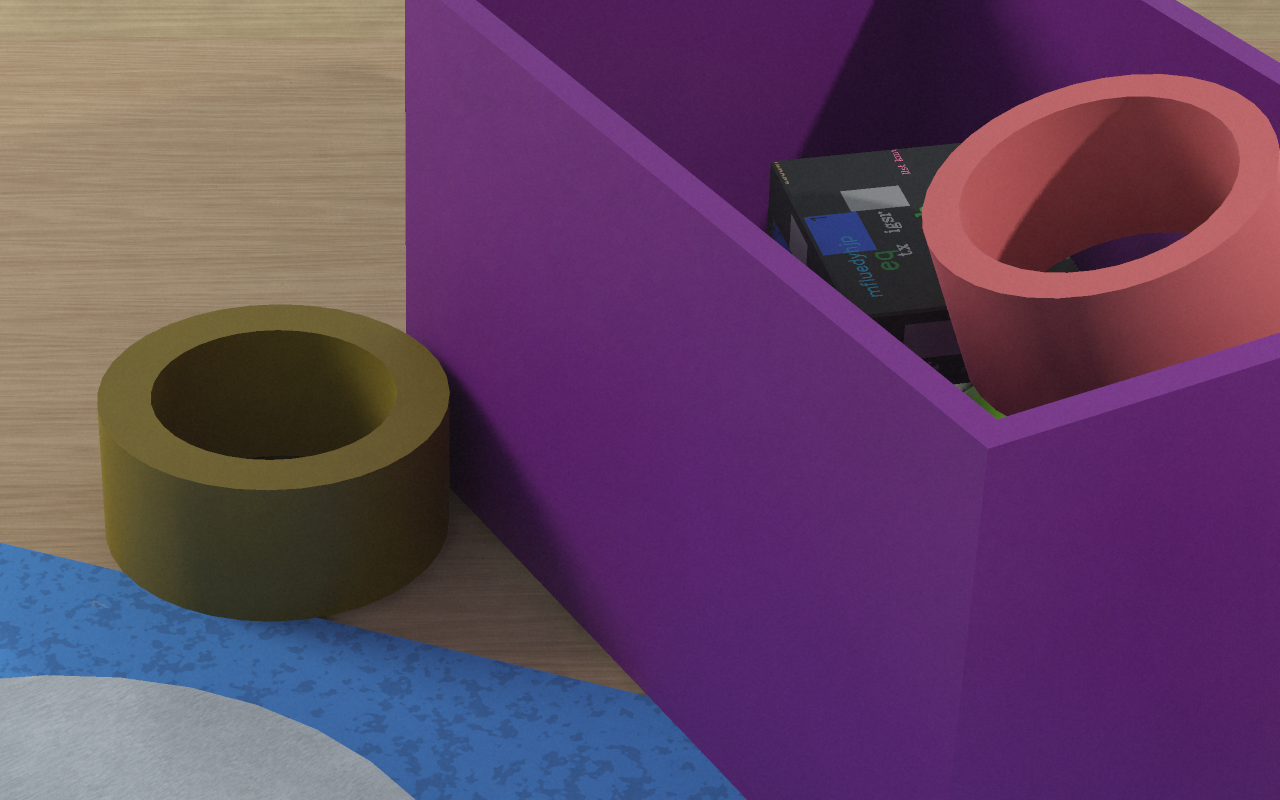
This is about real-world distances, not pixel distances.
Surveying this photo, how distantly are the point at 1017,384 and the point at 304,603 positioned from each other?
24.3cm

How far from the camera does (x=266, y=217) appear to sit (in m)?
1.19

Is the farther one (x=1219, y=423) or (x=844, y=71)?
(x=844, y=71)

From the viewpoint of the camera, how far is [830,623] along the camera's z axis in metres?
0.84

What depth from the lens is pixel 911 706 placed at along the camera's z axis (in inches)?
31.90

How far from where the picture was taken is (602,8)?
99.9 centimetres

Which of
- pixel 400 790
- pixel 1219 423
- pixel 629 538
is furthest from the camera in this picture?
pixel 629 538

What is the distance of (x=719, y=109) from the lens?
1.04m

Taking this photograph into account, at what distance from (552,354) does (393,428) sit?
0.06 m

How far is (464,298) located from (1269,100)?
0.25m

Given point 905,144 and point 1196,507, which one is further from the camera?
point 905,144

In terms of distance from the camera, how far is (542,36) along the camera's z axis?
99.2 cm

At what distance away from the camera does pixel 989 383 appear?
86.0cm

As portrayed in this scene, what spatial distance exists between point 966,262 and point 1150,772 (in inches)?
5.67

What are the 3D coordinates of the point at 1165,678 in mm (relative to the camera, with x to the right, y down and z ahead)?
(137, 72, 828)

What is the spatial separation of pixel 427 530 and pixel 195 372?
94 millimetres

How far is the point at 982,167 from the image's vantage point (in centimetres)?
87.5

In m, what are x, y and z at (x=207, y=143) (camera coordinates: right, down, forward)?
(-0.168, -0.099, 1.234)

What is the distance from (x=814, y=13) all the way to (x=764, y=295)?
244mm

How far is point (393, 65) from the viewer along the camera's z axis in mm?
1297

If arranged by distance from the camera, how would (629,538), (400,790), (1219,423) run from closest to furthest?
1. (1219,423)
2. (400,790)
3. (629,538)

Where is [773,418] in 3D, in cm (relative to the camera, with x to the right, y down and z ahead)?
(3.5, 0.5, 83.6)
